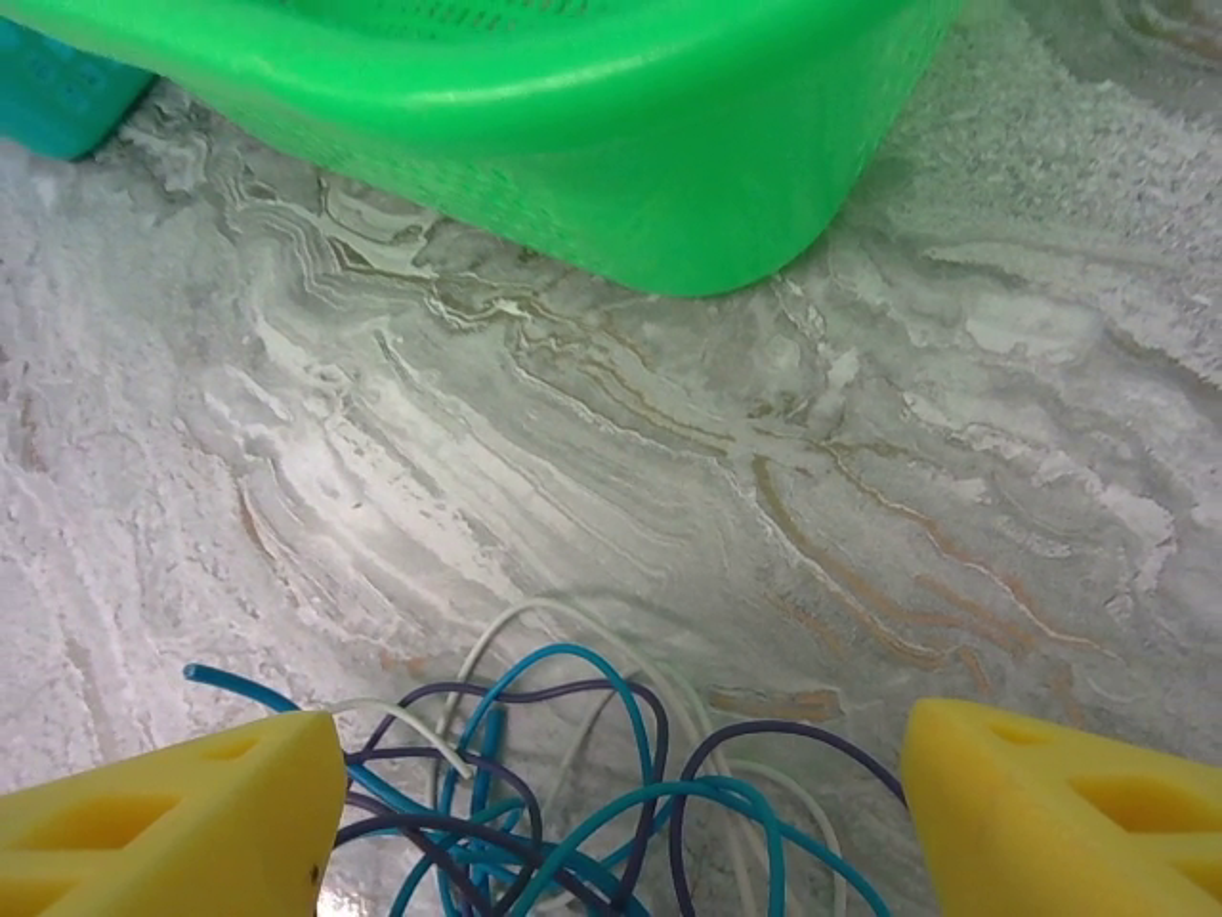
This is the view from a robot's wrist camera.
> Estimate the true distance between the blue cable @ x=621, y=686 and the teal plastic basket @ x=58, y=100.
Approximately 276 millimetres.
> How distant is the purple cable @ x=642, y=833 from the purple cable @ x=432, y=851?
Close to 37 millimetres.
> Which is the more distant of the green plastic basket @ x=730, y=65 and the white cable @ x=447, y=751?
The white cable lies farther out.
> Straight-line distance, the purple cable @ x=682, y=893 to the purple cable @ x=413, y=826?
Around 49 millimetres, point to point.
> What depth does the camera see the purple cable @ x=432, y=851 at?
I'd say 131 millimetres.
